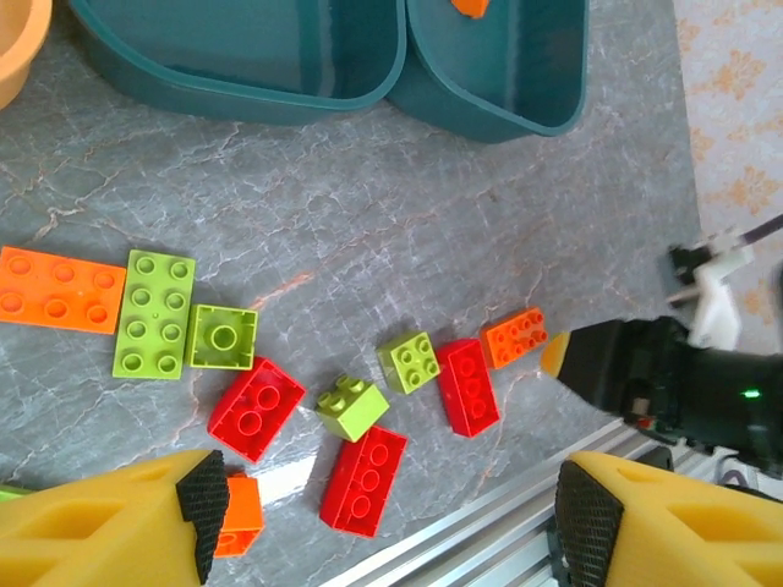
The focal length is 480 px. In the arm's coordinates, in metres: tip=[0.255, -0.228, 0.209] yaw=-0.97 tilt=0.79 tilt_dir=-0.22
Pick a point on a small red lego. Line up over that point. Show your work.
Small red lego: pixel (262, 398)
Spot straight below the gripper: (176, 379)
Error right in the image ≈ 0.041 m
Error up in the image ≈ -0.011 m
Image right, in the arm's axes = (cos(yaw), sin(yaw)) = (cos(-0.97), sin(-0.97)) = (0.565, -0.825)
Image up, in the arm's axes = (-sin(yaw), cos(yaw)) = (0.825, 0.565)
Move = error right × image right + error up × image up = 0.041 × (0.565, -0.825) + (-0.011) × (0.825, 0.565) = (0.014, -0.040) m
New position = tip + move = (0.255, -0.228) + (0.014, -0.040) = (0.269, -0.268) m
Length of the move = √(0.014² + (-0.040)²) = 0.042 m
Already lined up (within 0.02 m)? 0.042 ≥ 0.02, so no
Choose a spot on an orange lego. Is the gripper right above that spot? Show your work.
Orange lego: pixel (47, 290)
Spot straight below the gripper: (176, 379)
Error right in the image ≈ -0.057 m
Error up in the image ≈ 0.045 m
Image right, in the arm's axes = (cos(yaw), sin(yaw)) = (cos(-0.97), sin(-0.97)) = (0.565, -0.825)
Image up, in the arm's axes = (-sin(yaw), cos(yaw)) = (0.825, 0.565)
Move = error right × image right + error up × image up = -0.057 × (0.565, -0.825) + 0.045 × (0.825, 0.565) = (0.005, 0.072) m
New position = tip + move = (0.255, -0.228) + (0.005, 0.072) = (0.260, -0.156) m
Length of the move = √(0.005² + 0.072²) = 0.072 m
Lined up (within 0.02 m)? 0.072 ≥ 0.02, so no
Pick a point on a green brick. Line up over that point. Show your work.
Green brick: pixel (159, 284)
Spot straight below the gripper: (176, 379)
Error right in the image ≈ -0.010 m
Error up in the image ≈ 0.049 m
Image right, in the arm's axes = (cos(yaw), sin(yaw)) = (cos(-0.97), sin(-0.97)) = (0.565, -0.825)
Image up, in the arm's axes = (-sin(yaw), cos(yaw)) = (0.825, 0.565)
Move = error right × image right + error up × image up = -0.010 × (0.565, -0.825) + 0.049 × (0.825, 0.565) = (0.035, 0.036) m
New position = tip + move = (0.255, -0.228) + (0.035, 0.036) = (0.290, -0.192) m
Length of the move = √(0.035² + 0.036²) = 0.050 m
Already lined up (within 0.02 m)? 0.050 ≥ 0.02, so no
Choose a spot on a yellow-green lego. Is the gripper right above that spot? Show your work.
Yellow-green lego: pixel (409, 361)
Spot straight below the gripper: (176, 379)
Error right in the image ≈ 0.138 m
Error up in the image ≈ 0.004 m
Image right, in the arm's axes = (cos(yaw), sin(yaw)) = (cos(-0.97), sin(-0.97)) = (0.565, -0.825)
Image up, in the arm's axes = (-sin(yaw), cos(yaw)) = (0.825, 0.565)
Move = error right × image right + error up × image up = 0.138 × (0.565, -0.825) + 0.004 × (0.825, 0.565) = (0.081, -0.112) m
New position = tip + move = (0.255, -0.228) + (0.081, -0.112) = (0.336, -0.340) m
Length of the move = √(0.081² + (-0.112)²) = 0.138 m
Lined up (within 0.02 m)? 0.138 ≥ 0.02, so no
